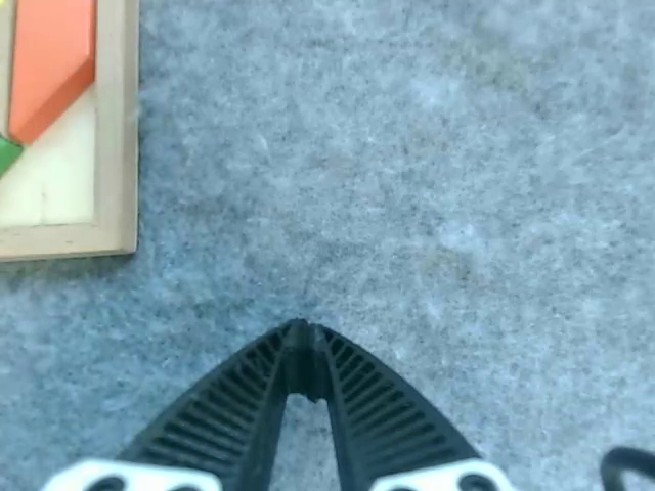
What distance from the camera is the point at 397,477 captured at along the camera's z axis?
0.255 ft

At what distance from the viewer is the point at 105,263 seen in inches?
5.62

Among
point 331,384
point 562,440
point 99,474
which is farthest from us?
point 562,440

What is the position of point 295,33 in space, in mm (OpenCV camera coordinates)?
(-14, -67, 145)

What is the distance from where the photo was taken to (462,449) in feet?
0.274

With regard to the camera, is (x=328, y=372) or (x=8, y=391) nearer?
(x=328, y=372)

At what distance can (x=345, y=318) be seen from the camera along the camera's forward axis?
13.3cm

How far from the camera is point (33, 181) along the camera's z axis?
146mm

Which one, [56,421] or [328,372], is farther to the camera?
[56,421]

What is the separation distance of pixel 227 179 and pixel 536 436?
0.114m

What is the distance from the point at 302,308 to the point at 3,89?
0.389 ft

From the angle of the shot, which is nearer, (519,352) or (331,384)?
(331,384)

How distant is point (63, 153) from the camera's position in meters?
0.146

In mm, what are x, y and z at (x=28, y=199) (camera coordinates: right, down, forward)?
(-97, -14, 145)

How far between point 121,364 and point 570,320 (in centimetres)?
13.0

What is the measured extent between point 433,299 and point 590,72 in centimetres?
8.1

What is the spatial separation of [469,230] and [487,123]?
0.033 m

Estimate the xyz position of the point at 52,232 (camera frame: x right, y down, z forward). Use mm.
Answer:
(-86, -4, 139)

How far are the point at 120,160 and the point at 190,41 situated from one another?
4.5 centimetres

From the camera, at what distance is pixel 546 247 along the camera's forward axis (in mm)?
130

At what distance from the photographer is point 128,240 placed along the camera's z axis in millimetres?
139

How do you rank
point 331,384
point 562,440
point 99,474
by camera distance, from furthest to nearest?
point 562,440 > point 331,384 > point 99,474

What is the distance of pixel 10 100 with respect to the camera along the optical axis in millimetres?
144
